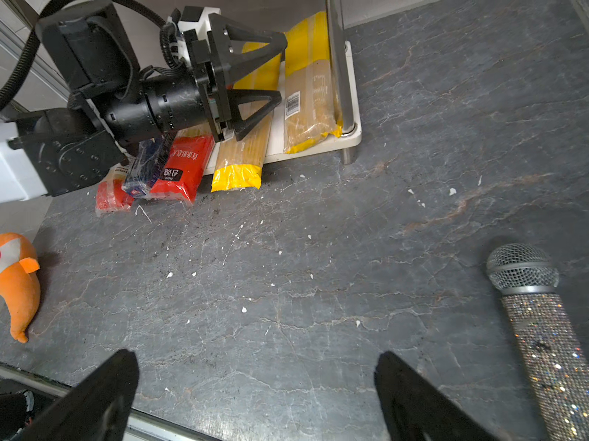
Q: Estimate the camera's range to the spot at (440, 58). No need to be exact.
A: The spot at (440, 58) lies at roughly 45cm from the camera.
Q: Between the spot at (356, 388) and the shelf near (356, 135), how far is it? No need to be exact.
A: The straight-line distance between the shelf near (356, 135) and the spot at (356, 388) is 30cm.
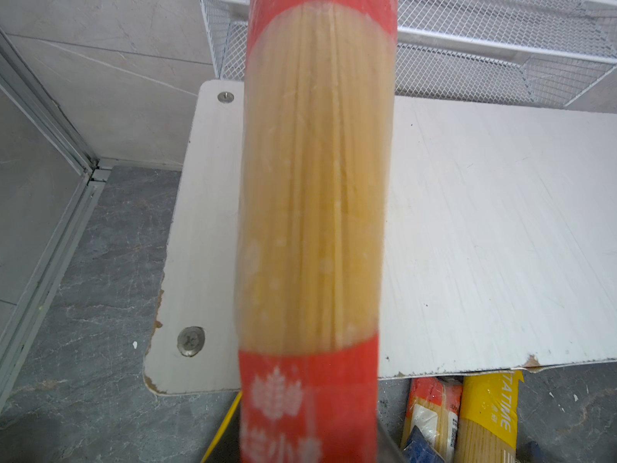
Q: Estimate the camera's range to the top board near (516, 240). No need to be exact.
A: The top board near (516, 240) lies at roughly 17cm from the camera.
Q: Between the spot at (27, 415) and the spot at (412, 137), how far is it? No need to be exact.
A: The straight-line distance between the spot at (412, 137) and the spot at (27, 415) is 59cm.
